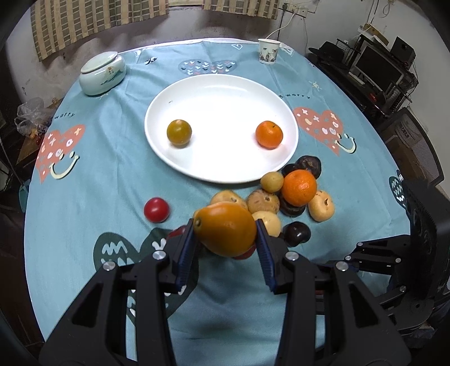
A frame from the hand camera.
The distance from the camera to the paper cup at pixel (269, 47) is 40cm.
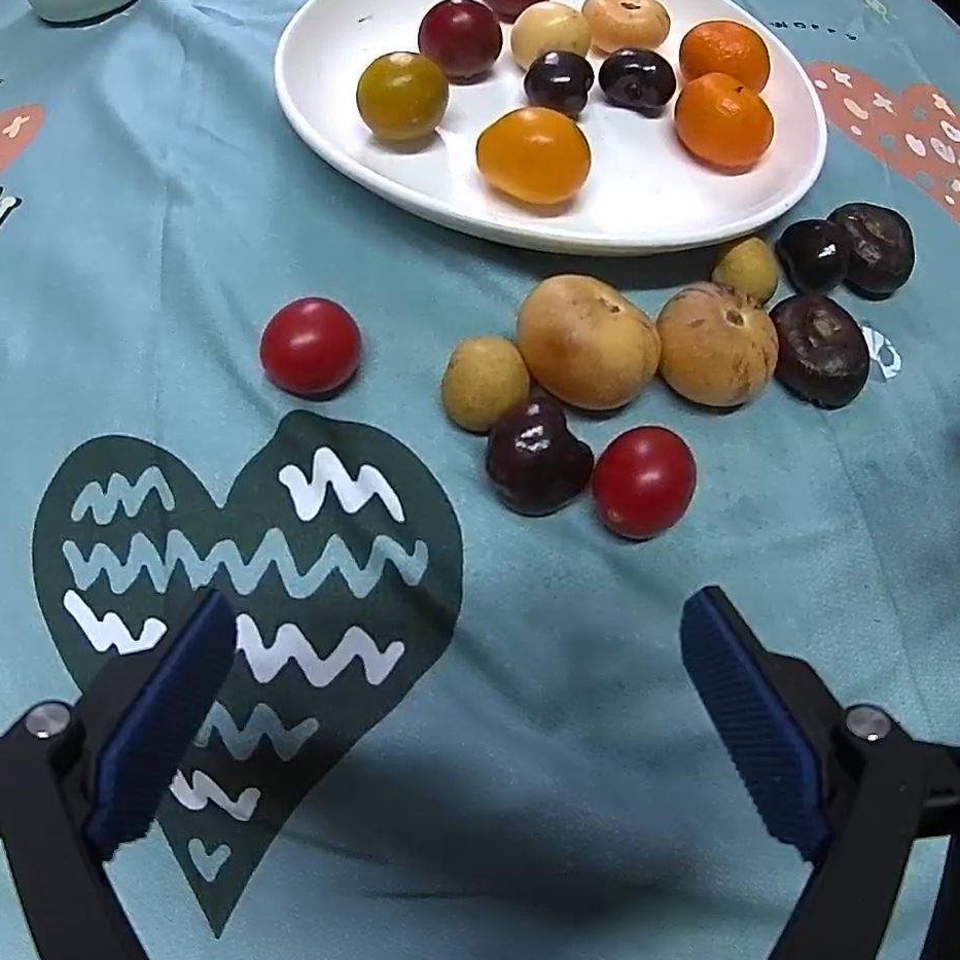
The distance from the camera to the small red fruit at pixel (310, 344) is 19cm.
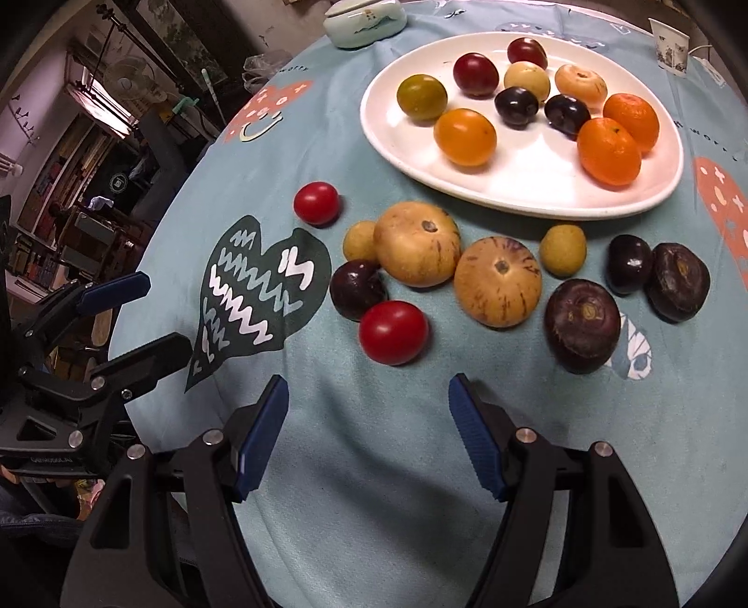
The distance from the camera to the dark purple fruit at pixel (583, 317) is 10cm.
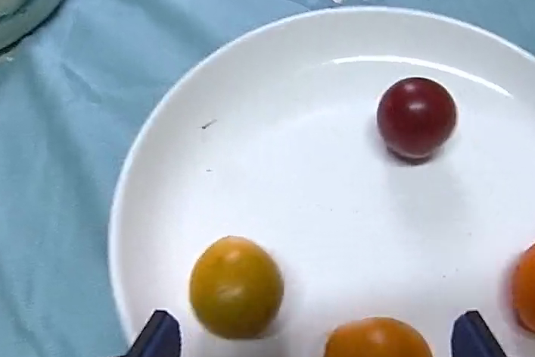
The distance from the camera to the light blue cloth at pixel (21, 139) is 25cm.
